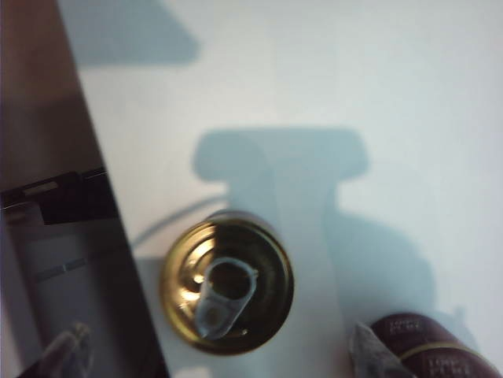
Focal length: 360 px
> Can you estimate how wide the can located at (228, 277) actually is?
5.3 centimeters
